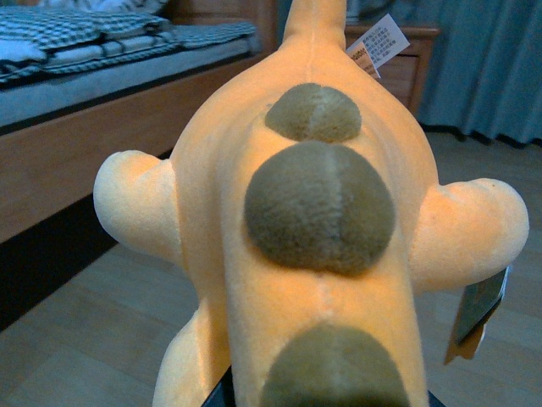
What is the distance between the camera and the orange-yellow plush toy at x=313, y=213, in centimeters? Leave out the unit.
5.1
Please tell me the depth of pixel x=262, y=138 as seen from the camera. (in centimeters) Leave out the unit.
6.8
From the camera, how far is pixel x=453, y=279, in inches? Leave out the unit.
4.7
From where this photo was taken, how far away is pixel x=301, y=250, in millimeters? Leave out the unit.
53
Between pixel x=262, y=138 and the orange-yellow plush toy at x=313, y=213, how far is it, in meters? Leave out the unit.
0.024
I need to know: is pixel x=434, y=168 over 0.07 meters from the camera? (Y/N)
Y
